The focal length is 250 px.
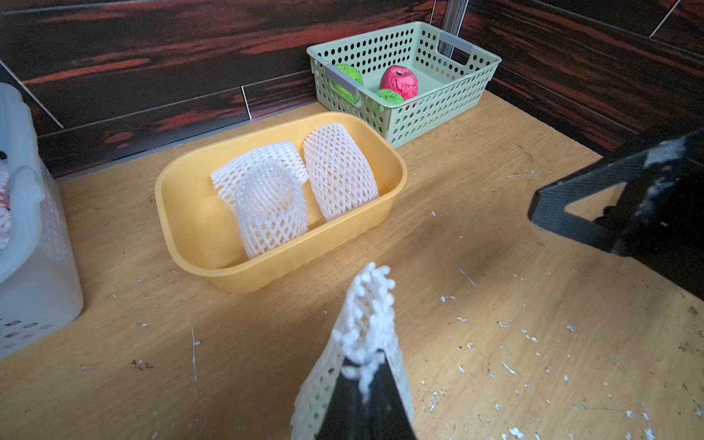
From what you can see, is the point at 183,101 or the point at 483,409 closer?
the point at 483,409

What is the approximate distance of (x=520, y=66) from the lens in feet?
1.714

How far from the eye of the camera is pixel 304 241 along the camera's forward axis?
0.746ft

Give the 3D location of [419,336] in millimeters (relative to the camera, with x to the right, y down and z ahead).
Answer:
(57, 103, 240)

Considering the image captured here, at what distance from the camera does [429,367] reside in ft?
0.739

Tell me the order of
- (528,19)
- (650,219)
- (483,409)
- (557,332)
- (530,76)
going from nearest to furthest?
(650,219), (483,409), (557,332), (528,19), (530,76)

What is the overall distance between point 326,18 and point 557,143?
18.01 inches

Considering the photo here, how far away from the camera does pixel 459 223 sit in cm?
32.5

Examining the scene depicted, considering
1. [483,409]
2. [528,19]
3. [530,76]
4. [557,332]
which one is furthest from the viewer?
[530,76]

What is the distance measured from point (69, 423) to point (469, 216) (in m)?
0.420

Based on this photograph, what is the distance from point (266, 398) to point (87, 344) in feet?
0.538

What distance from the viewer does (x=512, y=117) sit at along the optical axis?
49.0 cm

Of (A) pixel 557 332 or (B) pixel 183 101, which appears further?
(B) pixel 183 101

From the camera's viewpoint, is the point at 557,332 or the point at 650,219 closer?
the point at 650,219

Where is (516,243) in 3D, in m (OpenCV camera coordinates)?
(0.197, 0.025, 0.313)

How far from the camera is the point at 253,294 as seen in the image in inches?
9.84

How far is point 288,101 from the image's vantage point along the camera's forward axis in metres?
0.464

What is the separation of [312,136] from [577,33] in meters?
0.505

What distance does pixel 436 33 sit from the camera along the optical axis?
0.499m

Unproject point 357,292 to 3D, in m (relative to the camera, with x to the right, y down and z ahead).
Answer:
(-0.001, 0.024, 0.091)

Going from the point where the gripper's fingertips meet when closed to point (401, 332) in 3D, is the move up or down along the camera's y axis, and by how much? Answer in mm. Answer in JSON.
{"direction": "down", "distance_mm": 49}

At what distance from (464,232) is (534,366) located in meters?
0.146

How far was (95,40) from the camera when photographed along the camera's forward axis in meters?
0.272

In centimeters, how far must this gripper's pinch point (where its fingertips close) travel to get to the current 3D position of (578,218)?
12.4

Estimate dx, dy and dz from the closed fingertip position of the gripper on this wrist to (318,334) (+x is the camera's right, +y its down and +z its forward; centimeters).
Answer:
(-4.0, 4.9, 13.7)

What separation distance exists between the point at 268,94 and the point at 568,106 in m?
0.576

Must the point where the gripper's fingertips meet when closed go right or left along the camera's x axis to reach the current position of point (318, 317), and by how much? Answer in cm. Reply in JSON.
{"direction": "left", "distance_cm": 4.2}
